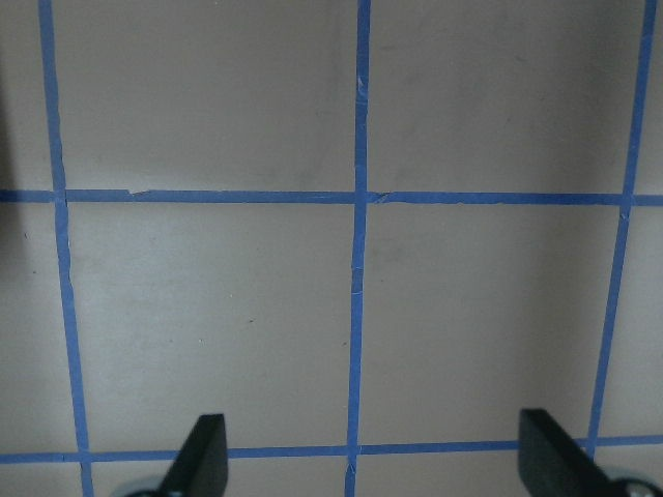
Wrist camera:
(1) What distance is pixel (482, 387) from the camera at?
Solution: About 45.6 centimetres.
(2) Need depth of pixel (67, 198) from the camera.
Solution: About 39.3 centimetres.
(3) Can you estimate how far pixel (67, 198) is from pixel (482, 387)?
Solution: About 40.2 centimetres.
